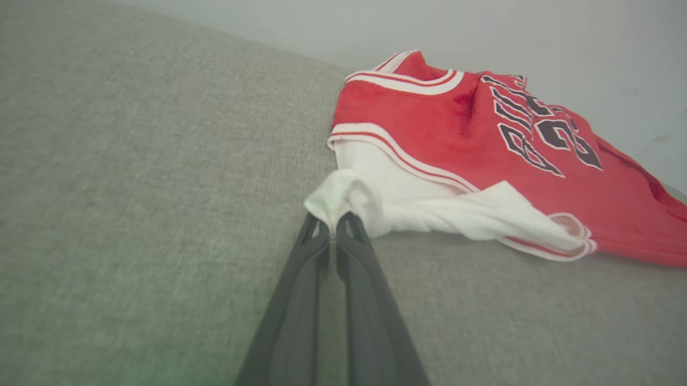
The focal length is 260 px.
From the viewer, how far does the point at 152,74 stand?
17.2 centimetres

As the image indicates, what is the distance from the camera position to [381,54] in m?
0.40

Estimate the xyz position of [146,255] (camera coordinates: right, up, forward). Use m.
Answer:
(-0.078, -0.030, 0.102)

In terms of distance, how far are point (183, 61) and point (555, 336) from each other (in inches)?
11.53

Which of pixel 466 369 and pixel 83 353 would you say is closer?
pixel 83 353

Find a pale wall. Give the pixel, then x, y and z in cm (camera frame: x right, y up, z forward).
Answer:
(483, 32), at (20.2, 21.2, 37.1)

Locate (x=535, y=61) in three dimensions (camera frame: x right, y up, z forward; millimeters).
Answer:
(296, 184, 394)

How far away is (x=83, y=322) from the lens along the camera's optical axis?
8.4 cm

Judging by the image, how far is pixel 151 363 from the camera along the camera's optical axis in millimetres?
83

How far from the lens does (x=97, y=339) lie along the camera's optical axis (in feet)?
0.27

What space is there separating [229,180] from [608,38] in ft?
1.76

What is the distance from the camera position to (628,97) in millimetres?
422

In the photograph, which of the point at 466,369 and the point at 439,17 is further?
the point at 439,17

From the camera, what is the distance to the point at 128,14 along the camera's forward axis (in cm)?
22.0

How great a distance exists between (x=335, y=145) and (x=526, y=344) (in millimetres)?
152

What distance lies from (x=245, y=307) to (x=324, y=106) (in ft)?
0.49

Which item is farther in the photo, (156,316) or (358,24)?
(358,24)

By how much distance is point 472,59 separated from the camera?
400 mm
